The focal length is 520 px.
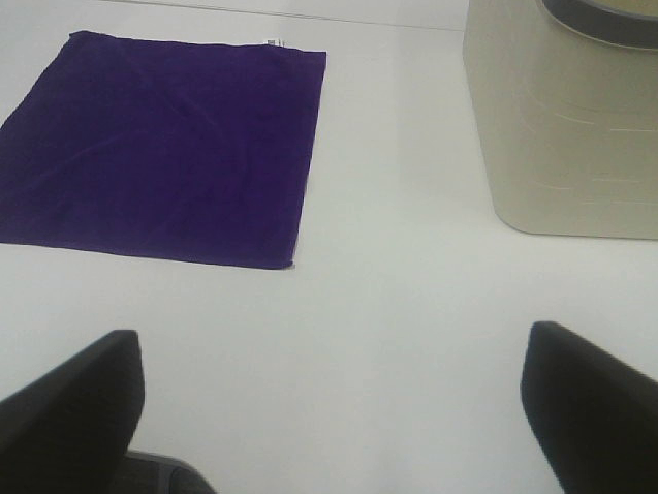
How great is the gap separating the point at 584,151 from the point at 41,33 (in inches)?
25.75

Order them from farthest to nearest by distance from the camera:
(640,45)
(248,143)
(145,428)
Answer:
(248,143), (145,428), (640,45)

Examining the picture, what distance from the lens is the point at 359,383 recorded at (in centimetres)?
38.2

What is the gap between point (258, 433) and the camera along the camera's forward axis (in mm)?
359

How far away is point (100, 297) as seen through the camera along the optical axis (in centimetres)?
42.3

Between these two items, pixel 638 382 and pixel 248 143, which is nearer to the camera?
pixel 638 382

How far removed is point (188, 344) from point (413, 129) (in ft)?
1.077

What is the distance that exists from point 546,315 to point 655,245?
13.9 centimetres

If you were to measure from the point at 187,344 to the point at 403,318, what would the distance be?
0.556ft

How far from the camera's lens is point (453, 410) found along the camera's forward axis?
1.222 feet

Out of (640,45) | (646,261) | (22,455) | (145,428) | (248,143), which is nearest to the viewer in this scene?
(22,455)

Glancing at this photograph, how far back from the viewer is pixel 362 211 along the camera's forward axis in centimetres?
48.6

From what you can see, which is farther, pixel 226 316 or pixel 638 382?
pixel 226 316

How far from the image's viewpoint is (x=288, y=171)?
0.515 meters

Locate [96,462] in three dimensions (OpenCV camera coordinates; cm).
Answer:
(-4.4, 4.1, 10.0)

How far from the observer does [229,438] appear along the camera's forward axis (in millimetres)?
357

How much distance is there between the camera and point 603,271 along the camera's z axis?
450 mm

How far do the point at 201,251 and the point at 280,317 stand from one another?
96 mm

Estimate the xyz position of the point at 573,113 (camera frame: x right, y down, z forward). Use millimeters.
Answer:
(170, -93, 359)

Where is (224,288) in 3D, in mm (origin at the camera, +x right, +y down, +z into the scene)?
(-86, 35, 430)

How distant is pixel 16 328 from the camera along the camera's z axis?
40.5 cm

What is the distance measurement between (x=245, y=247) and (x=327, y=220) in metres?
0.080

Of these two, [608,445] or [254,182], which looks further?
[254,182]
